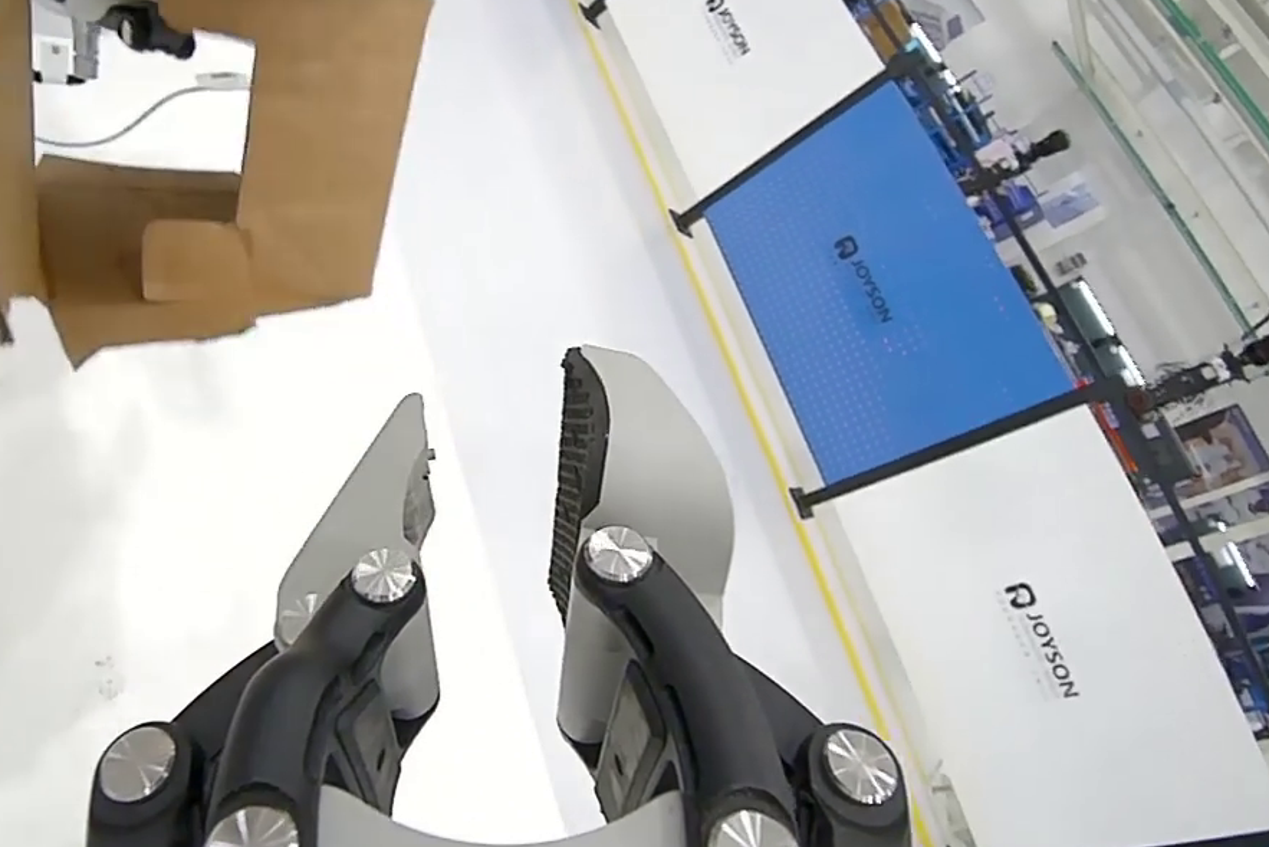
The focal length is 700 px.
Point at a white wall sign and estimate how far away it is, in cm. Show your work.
Position in the image: (1078, 709)
Endpoints: (959, 454), (1142, 846)
Apparent span = √((1142 - 959)² + (846 - 454)²) = 433 px
Physical span ≈ 131.7 cm
Depth = focal length × physical span / apparent span = 700 × 131.7 / 433 = 212.9 cm
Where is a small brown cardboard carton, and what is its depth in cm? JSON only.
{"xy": [331, 45], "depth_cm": 15.5}
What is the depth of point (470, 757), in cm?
52.3
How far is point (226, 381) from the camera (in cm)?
52.3
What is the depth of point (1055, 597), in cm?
225.3
